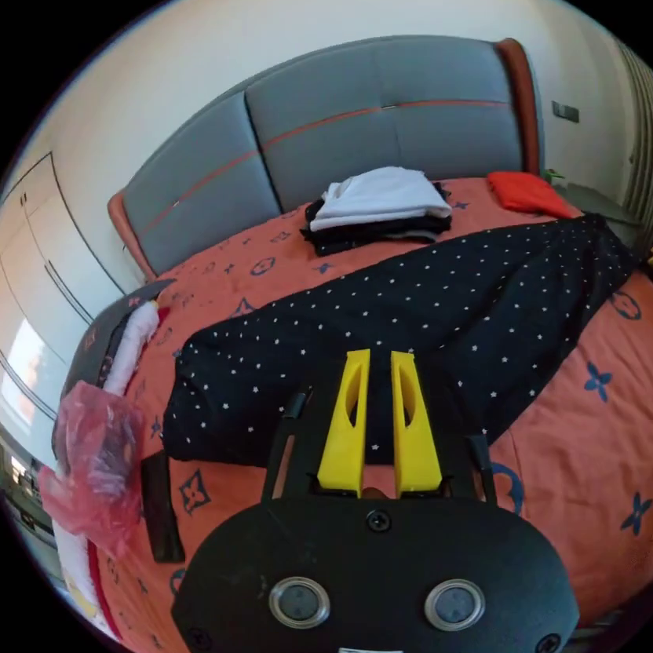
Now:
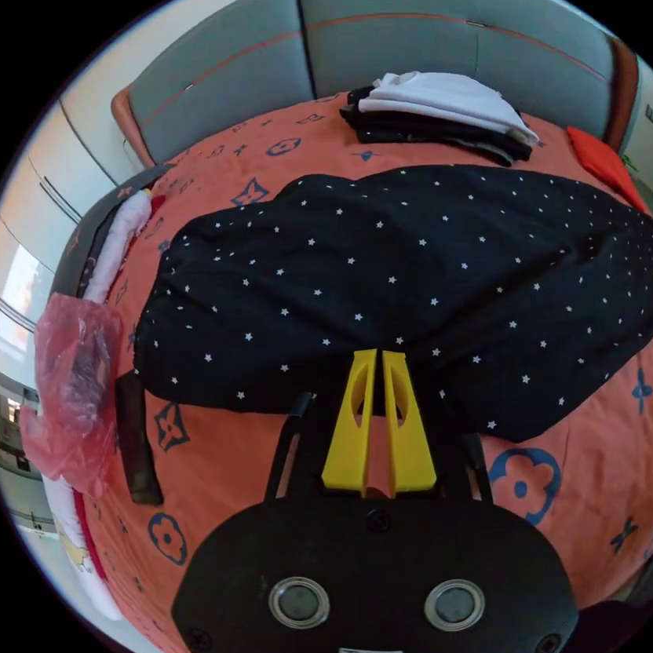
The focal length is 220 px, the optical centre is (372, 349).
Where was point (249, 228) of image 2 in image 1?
[242, 338]
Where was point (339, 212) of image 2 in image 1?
[305, 323]
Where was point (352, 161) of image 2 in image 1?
[313, 275]
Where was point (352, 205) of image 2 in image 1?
[312, 316]
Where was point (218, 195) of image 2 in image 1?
[216, 311]
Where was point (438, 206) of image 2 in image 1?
[373, 301]
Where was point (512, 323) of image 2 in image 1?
moved
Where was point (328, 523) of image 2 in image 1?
on the gripper
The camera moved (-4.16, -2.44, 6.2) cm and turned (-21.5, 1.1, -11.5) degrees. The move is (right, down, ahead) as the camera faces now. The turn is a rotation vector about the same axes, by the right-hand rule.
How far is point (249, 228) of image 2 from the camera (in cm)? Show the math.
Match in image 1: (242, 338)
Lens distortion: too large to triangulate
Depth: about 17.1 cm
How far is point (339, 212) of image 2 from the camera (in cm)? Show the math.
Match in image 1: (305, 323)
Lens distortion: too large to triangulate
Depth: about 16.5 cm
